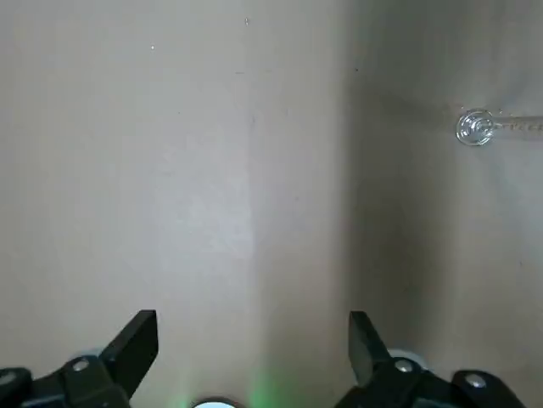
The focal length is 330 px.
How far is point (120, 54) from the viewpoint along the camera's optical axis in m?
0.537

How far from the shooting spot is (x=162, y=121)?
56.0 centimetres

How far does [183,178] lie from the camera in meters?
0.583

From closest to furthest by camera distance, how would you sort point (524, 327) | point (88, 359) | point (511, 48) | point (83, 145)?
point (88, 359) < point (511, 48) < point (83, 145) < point (524, 327)

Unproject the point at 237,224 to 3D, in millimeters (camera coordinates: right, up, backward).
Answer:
(-64, -29, -600)

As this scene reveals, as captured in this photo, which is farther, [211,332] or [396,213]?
[211,332]

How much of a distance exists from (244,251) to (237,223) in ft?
0.176

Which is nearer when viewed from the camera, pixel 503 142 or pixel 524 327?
pixel 503 142

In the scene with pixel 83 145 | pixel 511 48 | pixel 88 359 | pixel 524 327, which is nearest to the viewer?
pixel 88 359

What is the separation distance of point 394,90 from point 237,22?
273 mm

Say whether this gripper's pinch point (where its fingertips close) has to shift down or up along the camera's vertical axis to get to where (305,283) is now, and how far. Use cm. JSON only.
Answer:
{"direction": "down", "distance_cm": 9.0}

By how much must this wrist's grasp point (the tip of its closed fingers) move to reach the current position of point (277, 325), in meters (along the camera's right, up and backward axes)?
(0.018, -0.180, -0.492)

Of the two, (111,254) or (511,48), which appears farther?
(111,254)

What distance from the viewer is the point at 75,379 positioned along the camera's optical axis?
0.296ft

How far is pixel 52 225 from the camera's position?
24.38 inches

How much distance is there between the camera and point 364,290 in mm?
620

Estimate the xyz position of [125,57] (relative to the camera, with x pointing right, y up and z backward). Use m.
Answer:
(-0.242, 0.249, -0.537)

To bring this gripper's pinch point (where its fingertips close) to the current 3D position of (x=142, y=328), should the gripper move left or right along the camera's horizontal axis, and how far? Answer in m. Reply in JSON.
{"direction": "left", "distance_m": 0.042}

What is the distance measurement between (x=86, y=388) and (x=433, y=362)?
724 millimetres

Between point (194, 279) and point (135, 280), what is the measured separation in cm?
11.9

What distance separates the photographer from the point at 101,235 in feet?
2.030

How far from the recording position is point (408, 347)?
64.6 centimetres

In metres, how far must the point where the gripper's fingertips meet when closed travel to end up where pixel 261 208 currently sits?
0.437

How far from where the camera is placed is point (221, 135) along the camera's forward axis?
1.842ft

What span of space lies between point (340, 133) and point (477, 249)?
326 millimetres

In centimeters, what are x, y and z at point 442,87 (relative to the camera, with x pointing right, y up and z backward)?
(27.3, 19.4, -52.6)

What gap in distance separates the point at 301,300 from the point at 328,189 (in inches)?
8.66
